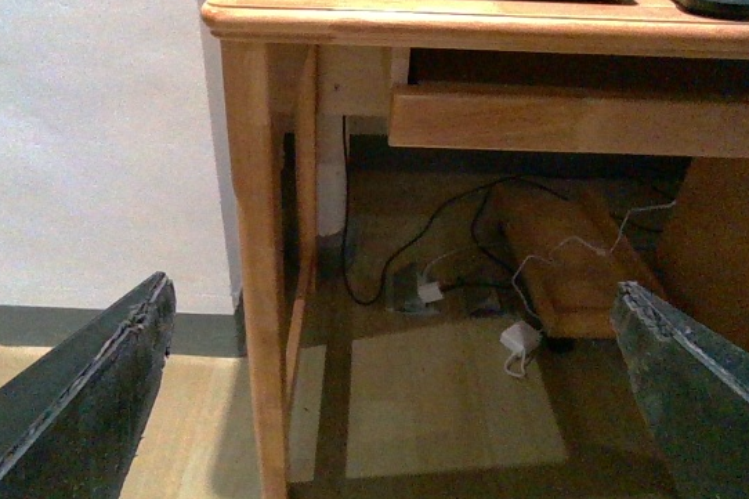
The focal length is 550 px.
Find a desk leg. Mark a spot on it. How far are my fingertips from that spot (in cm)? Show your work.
Where the fingertips would meet: at (391, 299), depth ~ 10.2 cm
Desk leg: at (250, 134), depth ~ 46.1 cm
Ahead = object depth - fingertip depth = 46.1 - 10.2 = 35.9 cm
Right of the fingertips ~ -8.6 cm
Down from the fingertips ~ -6.2 cm
Distance = sqrt(ahead**2 + right**2 + down**2) = sqrt(35.9**2 + (-8.6)**2 + (-6.2)**2) = 37.4 cm
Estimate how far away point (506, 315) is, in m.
1.140
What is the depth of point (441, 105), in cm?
42.6
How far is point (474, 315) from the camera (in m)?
1.138
